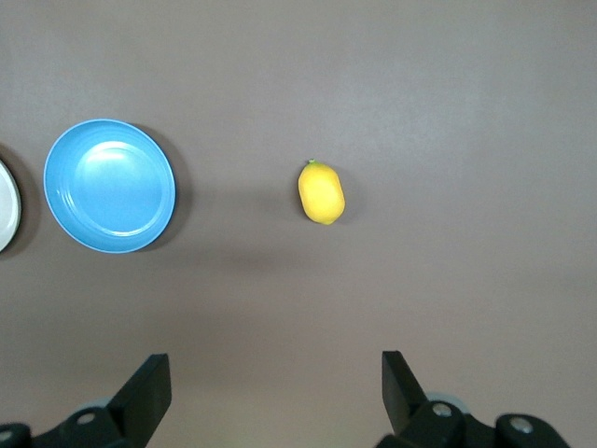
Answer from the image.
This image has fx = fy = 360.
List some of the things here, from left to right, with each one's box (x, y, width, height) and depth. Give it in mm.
- white plate: [0, 161, 21, 90], 545 mm
- blue plate: [44, 119, 131, 134], 542 mm
- yellow lemon: [298, 160, 47, 65], 474 mm

